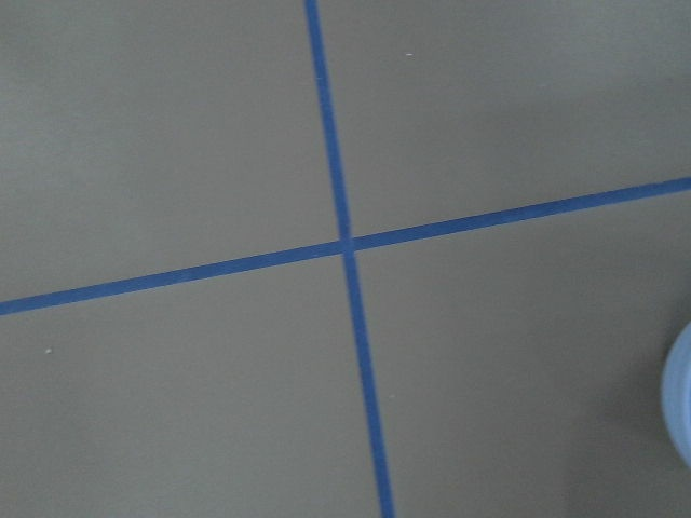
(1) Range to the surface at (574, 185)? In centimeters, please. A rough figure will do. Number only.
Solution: 37
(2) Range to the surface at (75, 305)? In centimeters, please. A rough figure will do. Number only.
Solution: 37
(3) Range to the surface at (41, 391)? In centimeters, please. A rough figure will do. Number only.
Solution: 37
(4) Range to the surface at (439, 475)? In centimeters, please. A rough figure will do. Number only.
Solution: 35
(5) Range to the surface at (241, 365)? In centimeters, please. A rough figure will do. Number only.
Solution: 37
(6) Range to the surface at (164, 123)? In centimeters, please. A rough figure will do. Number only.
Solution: 38
